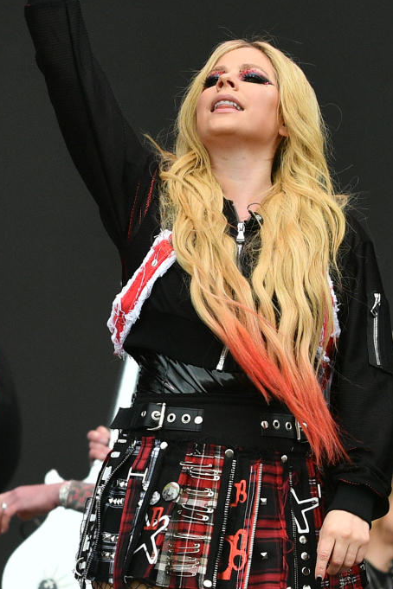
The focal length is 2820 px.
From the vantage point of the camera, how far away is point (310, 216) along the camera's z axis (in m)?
4.20

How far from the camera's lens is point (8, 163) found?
9.65m

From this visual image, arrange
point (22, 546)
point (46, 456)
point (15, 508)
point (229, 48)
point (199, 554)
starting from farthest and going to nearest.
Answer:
1. point (46, 456)
2. point (22, 546)
3. point (15, 508)
4. point (229, 48)
5. point (199, 554)

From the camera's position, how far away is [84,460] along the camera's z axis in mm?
9480

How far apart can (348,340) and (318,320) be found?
8 centimetres

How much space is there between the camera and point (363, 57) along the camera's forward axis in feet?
31.8

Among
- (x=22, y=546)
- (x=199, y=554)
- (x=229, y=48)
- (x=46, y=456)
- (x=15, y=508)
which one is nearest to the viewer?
(x=199, y=554)

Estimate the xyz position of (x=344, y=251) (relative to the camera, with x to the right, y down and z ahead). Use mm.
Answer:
(223, -65, 4262)

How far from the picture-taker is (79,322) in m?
9.62

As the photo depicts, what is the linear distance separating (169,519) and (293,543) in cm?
19

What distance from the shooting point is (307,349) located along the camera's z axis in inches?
157

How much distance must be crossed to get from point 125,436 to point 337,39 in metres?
5.77

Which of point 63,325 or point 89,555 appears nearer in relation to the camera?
point 89,555

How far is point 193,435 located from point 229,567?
10.5 inches

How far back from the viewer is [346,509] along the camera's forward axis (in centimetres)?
387

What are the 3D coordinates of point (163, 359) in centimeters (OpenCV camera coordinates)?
(-5, 9, 409)

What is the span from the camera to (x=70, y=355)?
31.5ft

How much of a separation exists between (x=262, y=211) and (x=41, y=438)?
17.4 ft

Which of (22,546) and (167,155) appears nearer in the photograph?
(167,155)

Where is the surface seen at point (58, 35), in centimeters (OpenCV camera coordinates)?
(-20, -37, 409)

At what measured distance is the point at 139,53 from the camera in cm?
971

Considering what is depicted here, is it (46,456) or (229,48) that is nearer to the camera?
(229,48)

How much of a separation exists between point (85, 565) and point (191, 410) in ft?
0.89
